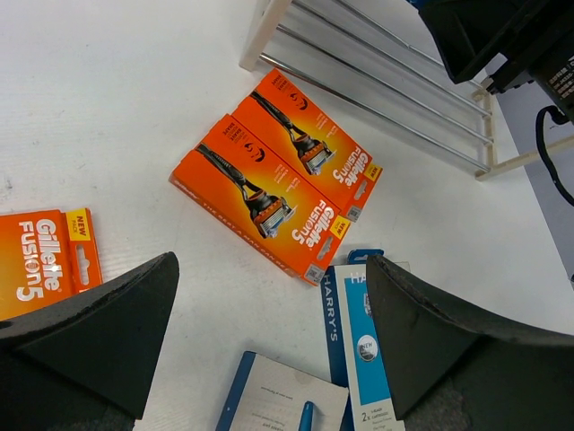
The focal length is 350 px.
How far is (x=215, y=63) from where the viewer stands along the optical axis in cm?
43.4

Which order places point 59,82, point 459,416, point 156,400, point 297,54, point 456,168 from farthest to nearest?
point 456,168, point 297,54, point 59,82, point 156,400, point 459,416

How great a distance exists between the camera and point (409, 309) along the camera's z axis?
3.86 inches

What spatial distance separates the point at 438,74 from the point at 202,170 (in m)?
0.481

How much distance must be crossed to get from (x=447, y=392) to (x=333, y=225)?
13.93 inches

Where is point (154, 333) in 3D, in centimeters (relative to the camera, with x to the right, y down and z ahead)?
(-4.6, 4.0, 12.3)

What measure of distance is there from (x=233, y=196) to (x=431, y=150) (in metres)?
0.369

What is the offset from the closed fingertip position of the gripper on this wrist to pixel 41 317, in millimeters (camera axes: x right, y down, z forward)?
(-52, 6, -68)

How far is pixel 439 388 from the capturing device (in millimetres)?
80

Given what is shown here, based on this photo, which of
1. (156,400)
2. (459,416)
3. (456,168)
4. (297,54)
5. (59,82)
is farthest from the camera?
(456,168)

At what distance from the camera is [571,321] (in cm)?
63.3

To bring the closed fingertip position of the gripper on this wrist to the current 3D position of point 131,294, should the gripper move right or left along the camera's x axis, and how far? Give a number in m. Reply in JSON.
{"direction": "left", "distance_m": 0.041}

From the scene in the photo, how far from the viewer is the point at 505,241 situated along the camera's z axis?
0.604 m

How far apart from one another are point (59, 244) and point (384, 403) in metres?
0.356

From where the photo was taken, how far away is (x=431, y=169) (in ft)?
1.852

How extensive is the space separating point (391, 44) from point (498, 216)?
0.348 metres

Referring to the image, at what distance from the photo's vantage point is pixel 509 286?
578 mm

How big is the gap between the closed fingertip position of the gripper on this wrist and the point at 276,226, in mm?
238

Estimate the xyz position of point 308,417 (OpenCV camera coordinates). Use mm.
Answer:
(22, 191, 338)

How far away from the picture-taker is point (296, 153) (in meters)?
0.423

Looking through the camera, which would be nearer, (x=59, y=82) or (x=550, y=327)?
(x=59, y=82)

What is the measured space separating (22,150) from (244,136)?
0.212 meters

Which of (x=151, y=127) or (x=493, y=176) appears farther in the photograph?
(x=493, y=176)

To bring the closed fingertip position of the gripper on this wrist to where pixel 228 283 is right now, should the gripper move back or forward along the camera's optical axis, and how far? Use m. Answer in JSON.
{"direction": "forward", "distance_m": 0.224}

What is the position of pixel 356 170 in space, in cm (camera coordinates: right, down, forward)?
(9.3, -6.4, 45.9)

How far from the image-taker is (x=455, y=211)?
0.563 metres
